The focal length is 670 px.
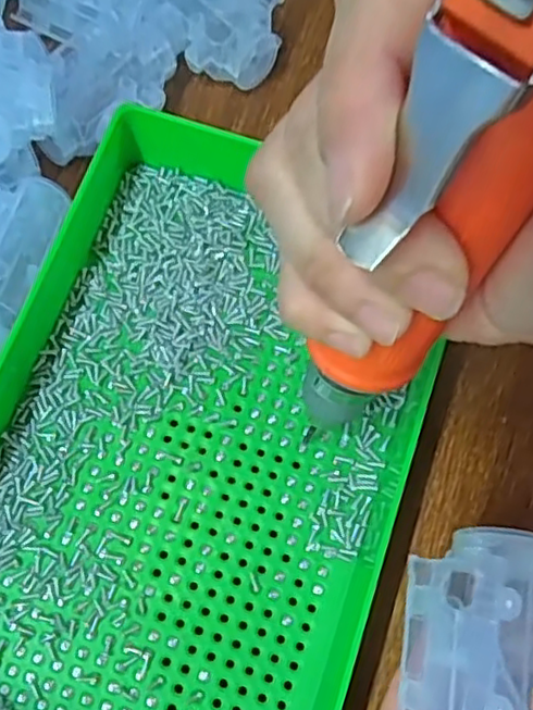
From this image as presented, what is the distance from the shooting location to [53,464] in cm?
24.1

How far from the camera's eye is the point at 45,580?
0.726 ft

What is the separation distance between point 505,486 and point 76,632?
175mm

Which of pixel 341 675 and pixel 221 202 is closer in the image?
pixel 341 675

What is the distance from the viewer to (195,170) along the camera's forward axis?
0.993ft

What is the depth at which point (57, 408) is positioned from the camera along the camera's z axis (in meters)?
0.252

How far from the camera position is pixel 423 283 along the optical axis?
0.503 feet

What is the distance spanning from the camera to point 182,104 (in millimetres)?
351

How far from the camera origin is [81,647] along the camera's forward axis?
0.701 ft

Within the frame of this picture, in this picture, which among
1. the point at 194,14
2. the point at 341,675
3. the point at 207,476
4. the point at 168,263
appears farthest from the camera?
the point at 194,14

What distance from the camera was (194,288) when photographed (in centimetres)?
28.1

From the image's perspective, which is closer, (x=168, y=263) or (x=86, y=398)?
(x=86, y=398)

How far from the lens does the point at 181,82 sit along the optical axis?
0.349 m

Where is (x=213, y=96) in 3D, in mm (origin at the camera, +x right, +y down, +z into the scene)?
(-29, -117, 349)

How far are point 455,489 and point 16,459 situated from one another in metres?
0.171

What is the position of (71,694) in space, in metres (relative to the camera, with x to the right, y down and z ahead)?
(-0.067, 0.117, 0.206)

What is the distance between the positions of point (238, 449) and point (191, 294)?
0.222ft

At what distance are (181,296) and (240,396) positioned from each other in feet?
0.159

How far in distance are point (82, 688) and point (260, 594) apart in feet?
0.233

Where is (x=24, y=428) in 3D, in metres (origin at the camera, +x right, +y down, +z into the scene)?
(-0.093, 0.029, 0.246)

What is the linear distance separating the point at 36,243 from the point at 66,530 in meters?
0.134

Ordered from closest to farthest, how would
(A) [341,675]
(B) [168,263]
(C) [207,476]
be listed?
(A) [341,675]
(C) [207,476]
(B) [168,263]

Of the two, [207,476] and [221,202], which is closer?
[207,476]
